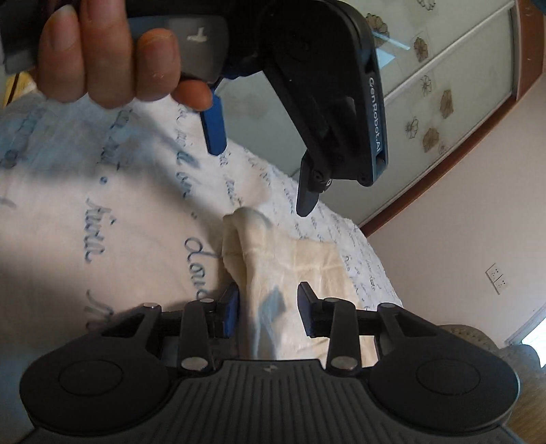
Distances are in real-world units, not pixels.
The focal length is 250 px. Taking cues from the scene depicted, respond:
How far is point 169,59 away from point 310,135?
85 mm

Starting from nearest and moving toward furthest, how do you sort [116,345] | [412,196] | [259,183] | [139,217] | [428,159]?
[116,345]
[139,217]
[259,183]
[428,159]
[412,196]

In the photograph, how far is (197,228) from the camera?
19.2 centimetres

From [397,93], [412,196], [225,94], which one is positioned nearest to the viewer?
[225,94]

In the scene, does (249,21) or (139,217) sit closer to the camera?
(249,21)

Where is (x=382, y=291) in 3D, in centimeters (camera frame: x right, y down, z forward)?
(26.8, 14.8, 55.7)

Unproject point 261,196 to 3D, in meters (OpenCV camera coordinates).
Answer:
(-0.011, -0.040, 0.313)

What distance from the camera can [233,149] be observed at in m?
0.36

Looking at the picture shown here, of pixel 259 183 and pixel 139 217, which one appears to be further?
pixel 259 183

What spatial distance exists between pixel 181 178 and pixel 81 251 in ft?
0.41

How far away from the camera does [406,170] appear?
1344mm

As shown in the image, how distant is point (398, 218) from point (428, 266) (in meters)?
0.39

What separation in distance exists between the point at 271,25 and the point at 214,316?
5.43 inches

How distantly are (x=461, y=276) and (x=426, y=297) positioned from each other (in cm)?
26.4

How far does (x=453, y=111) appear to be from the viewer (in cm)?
105.9

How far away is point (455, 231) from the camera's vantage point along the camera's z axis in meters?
1.31

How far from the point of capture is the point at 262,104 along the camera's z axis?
0.72m

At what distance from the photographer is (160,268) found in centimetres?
14.2

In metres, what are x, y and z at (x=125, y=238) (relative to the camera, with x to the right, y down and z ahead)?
(-0.086, 0.006, 0.134)

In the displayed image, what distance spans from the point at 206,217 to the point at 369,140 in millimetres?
145

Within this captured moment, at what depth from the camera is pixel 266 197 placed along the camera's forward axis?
321mm

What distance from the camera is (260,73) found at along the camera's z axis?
0.63m
